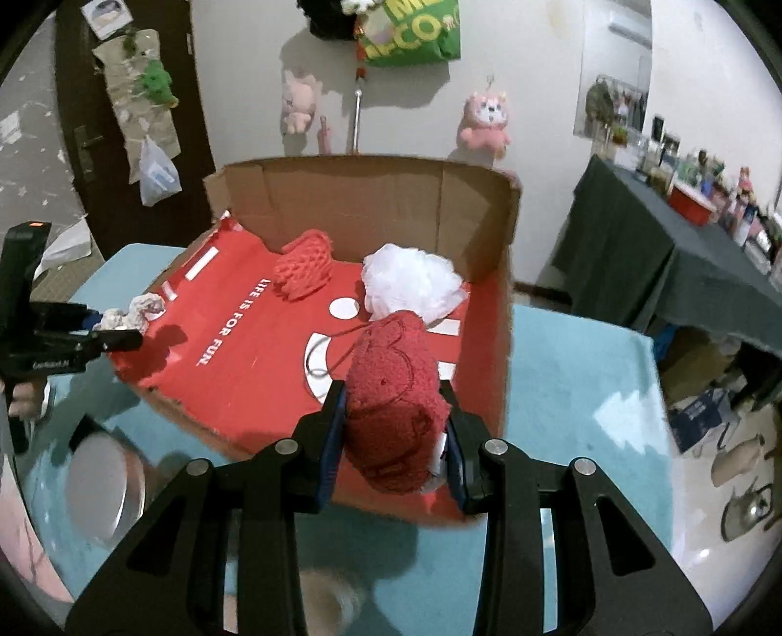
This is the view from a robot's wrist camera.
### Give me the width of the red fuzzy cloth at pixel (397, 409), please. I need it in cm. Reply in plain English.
Probably around 3.4 centimetres.

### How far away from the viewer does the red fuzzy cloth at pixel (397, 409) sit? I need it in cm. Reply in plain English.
Its depth is about 9.1 centimetres.

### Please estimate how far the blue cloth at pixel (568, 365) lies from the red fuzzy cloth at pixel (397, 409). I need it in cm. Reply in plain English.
My estimate is 24.5 centimetres.

